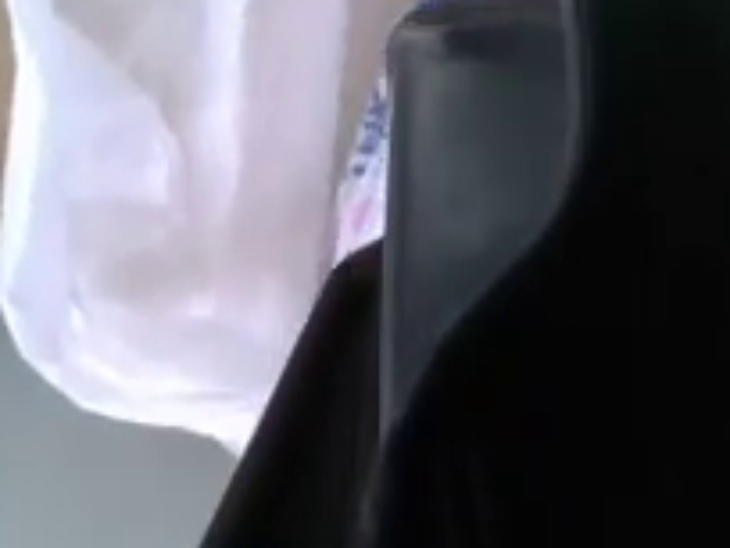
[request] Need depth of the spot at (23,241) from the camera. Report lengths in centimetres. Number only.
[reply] 36.6
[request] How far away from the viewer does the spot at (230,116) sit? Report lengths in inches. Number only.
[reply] 15.8
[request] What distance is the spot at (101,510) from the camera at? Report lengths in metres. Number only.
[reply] 1.491
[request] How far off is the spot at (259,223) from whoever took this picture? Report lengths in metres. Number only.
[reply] 0.416
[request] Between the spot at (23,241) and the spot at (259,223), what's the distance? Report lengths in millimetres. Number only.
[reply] 83
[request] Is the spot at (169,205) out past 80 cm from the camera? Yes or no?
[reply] no
